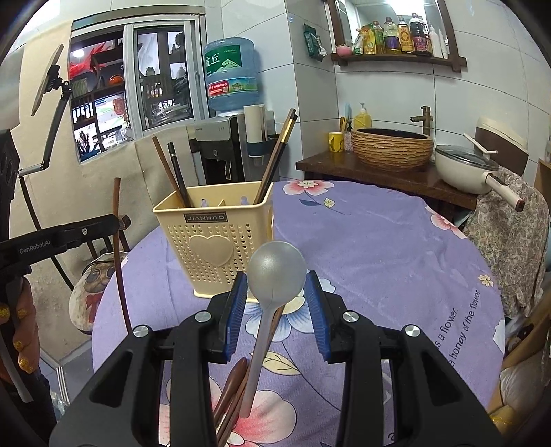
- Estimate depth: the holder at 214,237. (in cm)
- About 23.4cm
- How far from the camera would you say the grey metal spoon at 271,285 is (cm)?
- About 12.4cm
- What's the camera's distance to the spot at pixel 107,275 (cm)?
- About 50.7cm
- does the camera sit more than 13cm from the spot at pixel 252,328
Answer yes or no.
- Yes
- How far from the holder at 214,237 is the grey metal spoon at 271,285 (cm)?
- About 13.1cm
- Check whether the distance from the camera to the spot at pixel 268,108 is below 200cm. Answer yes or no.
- Yes
